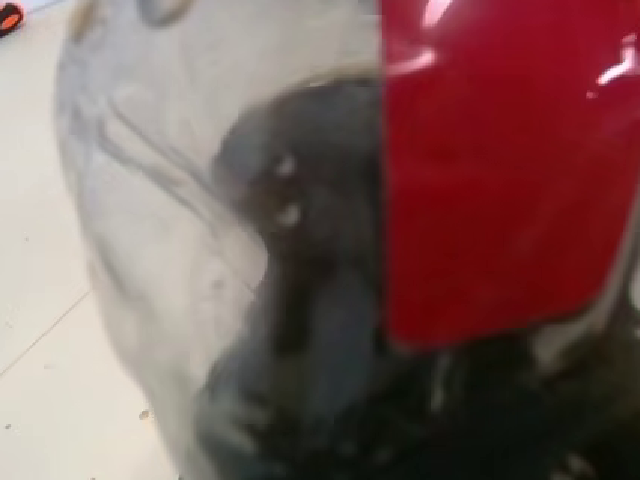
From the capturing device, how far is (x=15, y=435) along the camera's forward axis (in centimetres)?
24.8

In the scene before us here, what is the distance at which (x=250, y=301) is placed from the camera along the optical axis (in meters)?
0.177

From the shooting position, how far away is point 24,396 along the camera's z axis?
26.2cm

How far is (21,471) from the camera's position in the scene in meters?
0.237

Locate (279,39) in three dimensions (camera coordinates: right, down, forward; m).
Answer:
(-0.017, -0.086, 0.251)

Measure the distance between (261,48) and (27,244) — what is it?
0.610ft

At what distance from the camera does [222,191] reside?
211 mm

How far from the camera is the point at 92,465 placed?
23.7 centimetres

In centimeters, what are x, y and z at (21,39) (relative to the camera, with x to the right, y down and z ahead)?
(-31.2, -21.0, 61.0)

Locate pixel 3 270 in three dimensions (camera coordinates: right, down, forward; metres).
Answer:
(-0.172, 0.016, 0.325)

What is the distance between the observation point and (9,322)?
295 millimetres

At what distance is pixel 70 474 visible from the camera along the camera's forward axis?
9.24 inches

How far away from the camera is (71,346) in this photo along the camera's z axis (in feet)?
0.925
